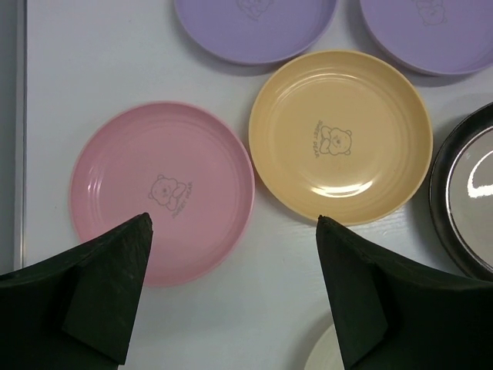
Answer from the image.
To close up the space between the gripper and the pink plate at (165,159), which way should the gripper move sideways?
left
Should the pale yellow-orange plate at (341,134) be slid right or left to be centred horizontally, assuming the camera doesn't move?
left
